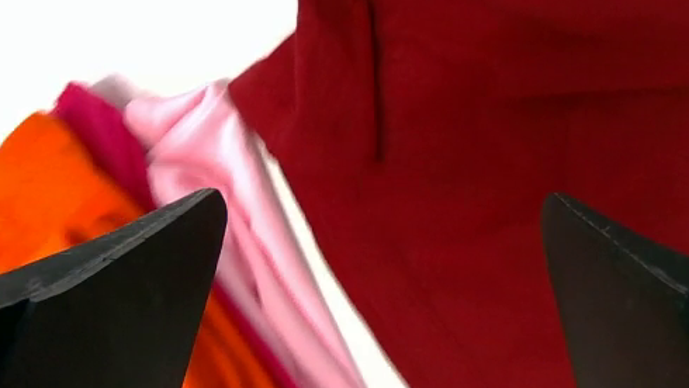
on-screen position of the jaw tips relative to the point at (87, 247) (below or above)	above
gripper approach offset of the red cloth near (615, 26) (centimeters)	8
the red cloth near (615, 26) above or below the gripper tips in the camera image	above
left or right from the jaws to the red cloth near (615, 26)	right
